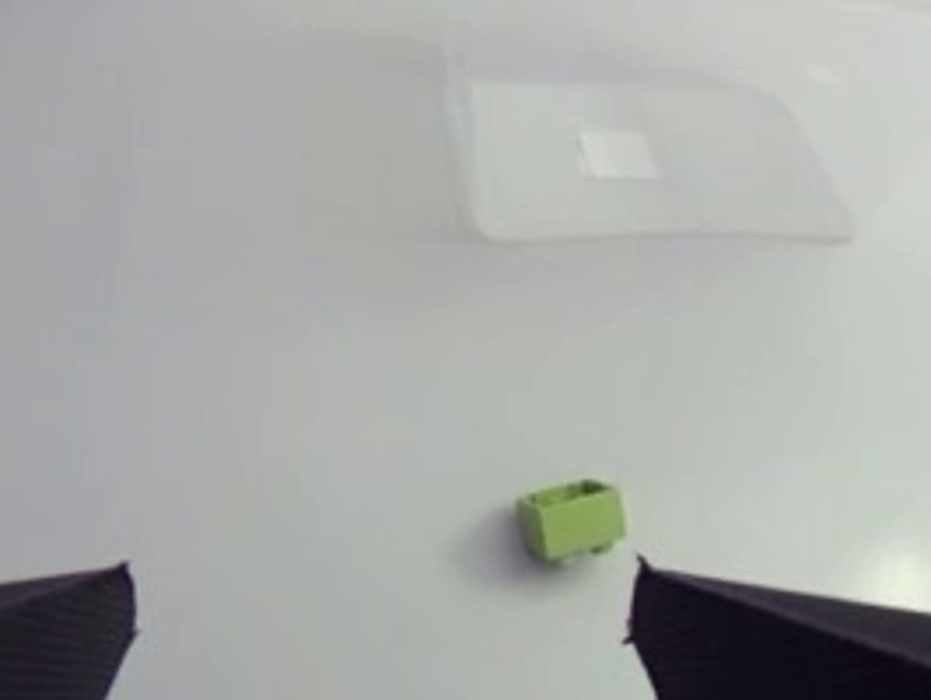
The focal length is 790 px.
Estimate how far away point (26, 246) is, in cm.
39.6
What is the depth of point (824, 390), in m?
0.338
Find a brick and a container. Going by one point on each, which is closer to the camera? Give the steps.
Brick: at (572, 523), depth ≈ 27.3 cm
Container: at (656, 162), depth ≈ 34.6 cm
Depths: 27.3 < 34.6
Closer to the camera: brick
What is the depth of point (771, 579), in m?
0.289
